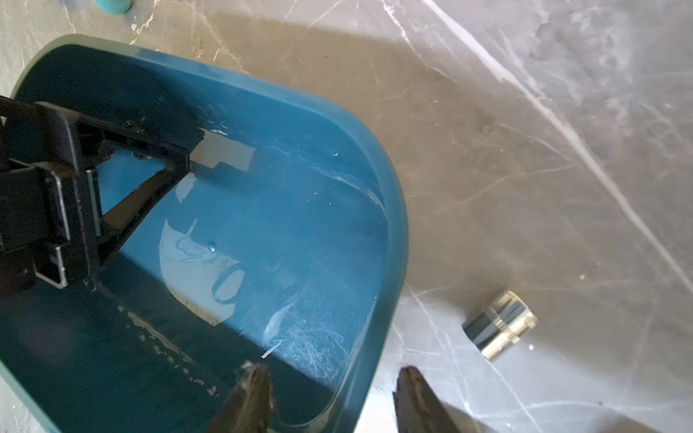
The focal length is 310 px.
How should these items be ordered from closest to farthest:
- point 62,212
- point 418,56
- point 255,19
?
point 62,212 → point 418,56 → point 255,19

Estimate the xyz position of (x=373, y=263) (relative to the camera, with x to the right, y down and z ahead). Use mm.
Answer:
(13, 22, 163)

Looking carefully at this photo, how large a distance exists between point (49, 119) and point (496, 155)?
0.191 meters

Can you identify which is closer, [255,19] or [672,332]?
[672,332]

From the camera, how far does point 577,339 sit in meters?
0.140

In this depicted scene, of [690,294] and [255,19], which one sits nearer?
[690,294]

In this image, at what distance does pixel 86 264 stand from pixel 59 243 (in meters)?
0.014

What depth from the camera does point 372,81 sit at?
0.174 metres

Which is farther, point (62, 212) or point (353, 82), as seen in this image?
point (353, 82)

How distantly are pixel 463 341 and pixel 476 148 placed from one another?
84mm

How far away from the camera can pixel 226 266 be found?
188mm

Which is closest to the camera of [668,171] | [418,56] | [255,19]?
[668,171]

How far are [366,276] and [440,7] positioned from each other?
137mm

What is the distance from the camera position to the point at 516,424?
143mm

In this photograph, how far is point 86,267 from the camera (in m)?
0.127

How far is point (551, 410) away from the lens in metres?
0.140

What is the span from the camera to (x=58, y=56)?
0.154 metres

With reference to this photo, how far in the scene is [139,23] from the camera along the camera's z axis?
0.774 feet

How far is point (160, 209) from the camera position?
0.679 ft

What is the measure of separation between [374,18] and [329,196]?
9.8 centimetres

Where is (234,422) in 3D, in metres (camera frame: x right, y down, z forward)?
(-0.026, 0.044, 0.072)

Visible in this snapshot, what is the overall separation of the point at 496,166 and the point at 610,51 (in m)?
0.064

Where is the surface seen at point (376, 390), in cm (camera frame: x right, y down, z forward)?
(1.4, 8.0, 16.1)
